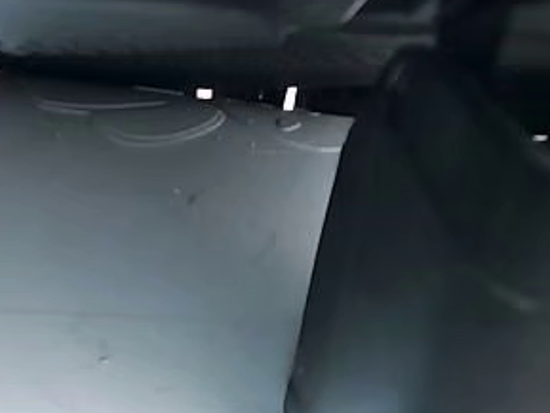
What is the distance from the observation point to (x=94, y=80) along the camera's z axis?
0.258 feet

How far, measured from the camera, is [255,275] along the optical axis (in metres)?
0.079

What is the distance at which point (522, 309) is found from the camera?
49 millimetres

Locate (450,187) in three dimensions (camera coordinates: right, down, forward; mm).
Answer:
(15, -2, 52)

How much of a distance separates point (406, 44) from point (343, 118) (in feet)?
0.096

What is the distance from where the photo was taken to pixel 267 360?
7.9 cm

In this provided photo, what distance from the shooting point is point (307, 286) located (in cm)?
7.6

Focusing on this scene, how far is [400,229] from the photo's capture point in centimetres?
5.7

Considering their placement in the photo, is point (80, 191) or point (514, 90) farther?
point (80, 191)

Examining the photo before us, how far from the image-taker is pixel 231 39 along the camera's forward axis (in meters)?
0.062

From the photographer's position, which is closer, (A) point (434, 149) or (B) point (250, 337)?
(A) point (434, 149)

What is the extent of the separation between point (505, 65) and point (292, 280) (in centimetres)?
3.9

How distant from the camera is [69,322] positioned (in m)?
0.073

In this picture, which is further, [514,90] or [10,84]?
[10,84]

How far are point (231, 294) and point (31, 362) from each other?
0.029 m

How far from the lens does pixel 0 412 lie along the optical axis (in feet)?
0.233

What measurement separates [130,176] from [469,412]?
0.161ft

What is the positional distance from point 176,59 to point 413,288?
3.9 centimetres

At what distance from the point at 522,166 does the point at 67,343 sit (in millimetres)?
57

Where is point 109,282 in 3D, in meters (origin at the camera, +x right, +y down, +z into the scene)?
(-0.022, 0.010, 0.074)

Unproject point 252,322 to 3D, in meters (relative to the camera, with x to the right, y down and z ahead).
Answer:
(-0.003, 0.016, 0.079)
